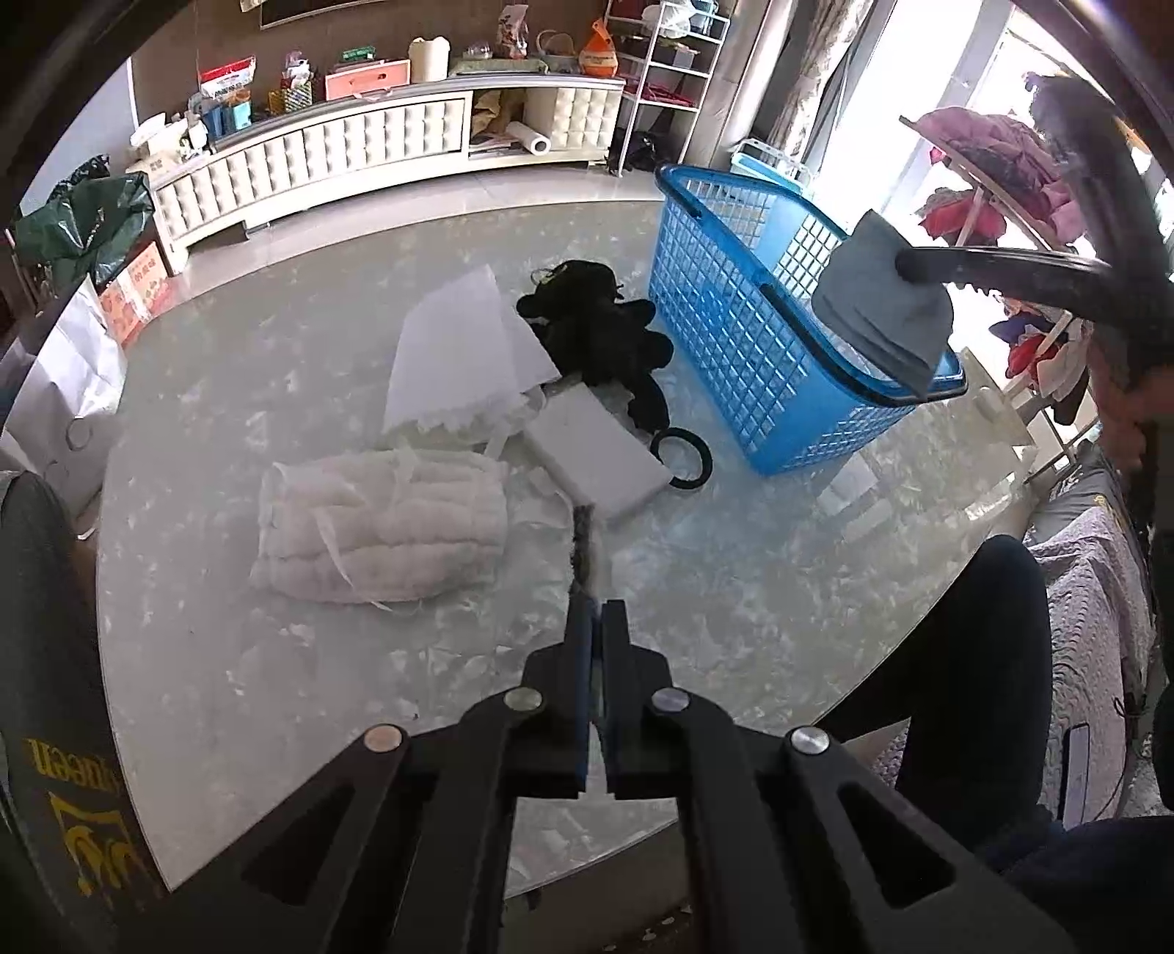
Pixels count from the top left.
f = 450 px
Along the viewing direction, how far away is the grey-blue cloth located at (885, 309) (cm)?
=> 16.8 cm
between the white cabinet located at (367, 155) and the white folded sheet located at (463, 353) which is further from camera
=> the white cabinet
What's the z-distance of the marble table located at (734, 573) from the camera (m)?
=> 0.281 m
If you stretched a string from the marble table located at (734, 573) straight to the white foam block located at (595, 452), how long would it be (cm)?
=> 12.1 cm
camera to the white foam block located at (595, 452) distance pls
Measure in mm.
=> 290 mm
